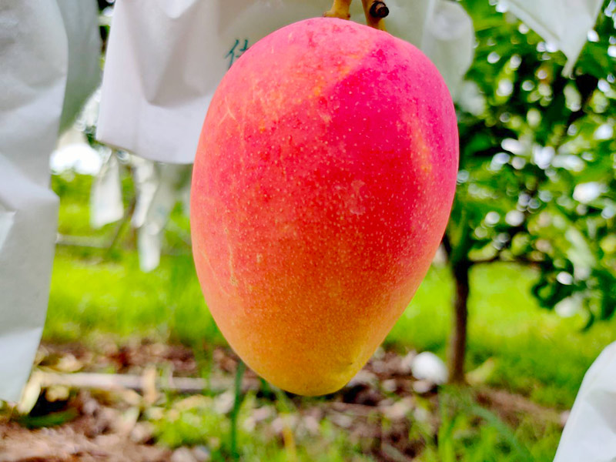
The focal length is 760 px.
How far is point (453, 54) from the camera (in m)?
0.331
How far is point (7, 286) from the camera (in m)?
0.303
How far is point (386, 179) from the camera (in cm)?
25.2
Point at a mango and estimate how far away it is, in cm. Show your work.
Pixel: (319, 196)
Edge pixels: (282, 387), (353, 24)
Size in pixels = sqrt((353 - 282)**2 + (387 - 24)**2) = 370 px
Physical size ~ 12.5 cm
Distance from the camera = focal length * physical size / size in pixels = 760 * 12.5 / 370 = 25.7 cm
